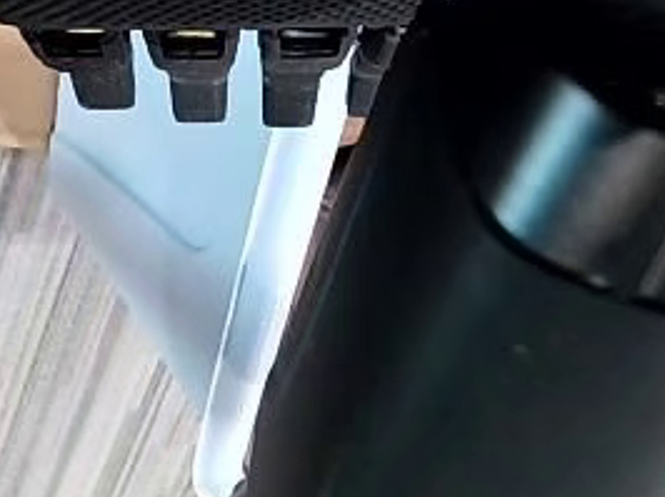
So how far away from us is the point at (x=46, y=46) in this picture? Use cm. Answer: 12.8 centimeters.
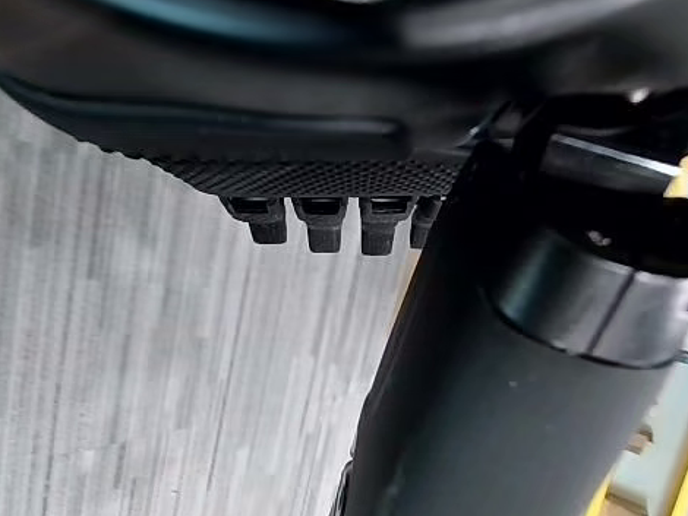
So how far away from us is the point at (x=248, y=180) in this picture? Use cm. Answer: 9.6 centimeters.
